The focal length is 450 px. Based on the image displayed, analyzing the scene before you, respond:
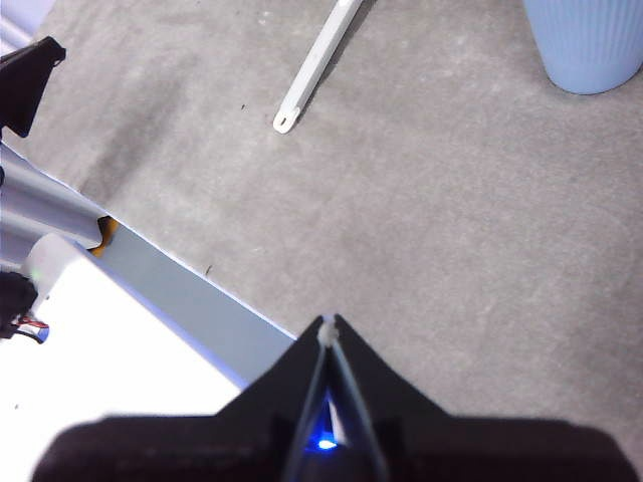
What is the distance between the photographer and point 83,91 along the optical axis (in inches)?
22.31

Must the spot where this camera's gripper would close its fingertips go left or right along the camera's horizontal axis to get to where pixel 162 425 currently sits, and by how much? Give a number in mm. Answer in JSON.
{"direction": "left", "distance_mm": 21}

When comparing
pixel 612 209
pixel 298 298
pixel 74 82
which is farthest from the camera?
pixel 74 82

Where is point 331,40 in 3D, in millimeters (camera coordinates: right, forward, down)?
(1, 388, -170)

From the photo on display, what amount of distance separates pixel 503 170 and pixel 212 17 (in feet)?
1.21

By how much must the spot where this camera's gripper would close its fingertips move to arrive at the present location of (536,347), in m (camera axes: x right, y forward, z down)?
(0.115, 0.120, 0.035)

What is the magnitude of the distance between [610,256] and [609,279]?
0.52 inches

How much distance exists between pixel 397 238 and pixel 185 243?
0.647 feet

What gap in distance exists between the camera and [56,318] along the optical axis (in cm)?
44.9

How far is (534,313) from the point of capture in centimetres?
25.9

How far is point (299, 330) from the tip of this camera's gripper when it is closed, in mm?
195

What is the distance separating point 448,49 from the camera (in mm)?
341

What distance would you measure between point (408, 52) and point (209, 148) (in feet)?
0.65

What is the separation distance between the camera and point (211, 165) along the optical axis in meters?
0.42

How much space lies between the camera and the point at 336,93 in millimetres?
379

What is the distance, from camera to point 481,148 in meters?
0.30

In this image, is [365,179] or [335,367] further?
[365,179]

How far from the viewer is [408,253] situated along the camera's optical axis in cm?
30.5

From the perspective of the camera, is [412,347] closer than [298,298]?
Yes

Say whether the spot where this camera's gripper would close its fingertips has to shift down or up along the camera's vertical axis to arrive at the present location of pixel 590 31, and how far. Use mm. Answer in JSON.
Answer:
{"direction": "up", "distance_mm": 133}

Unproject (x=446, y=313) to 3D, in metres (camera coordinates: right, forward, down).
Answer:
(0.073, 0.281, 0.046)

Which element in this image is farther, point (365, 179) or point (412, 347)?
point (365, 179)

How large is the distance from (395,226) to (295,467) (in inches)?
9.76

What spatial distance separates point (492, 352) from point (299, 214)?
17.3cm

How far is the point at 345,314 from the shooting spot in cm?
31.2

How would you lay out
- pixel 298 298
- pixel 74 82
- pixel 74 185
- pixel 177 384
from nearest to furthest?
pixel 298 298
pixel 177 384
pixel 74 185
pixel 74 82

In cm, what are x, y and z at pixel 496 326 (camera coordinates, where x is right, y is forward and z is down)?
(9.8, 26.6, 5.1)
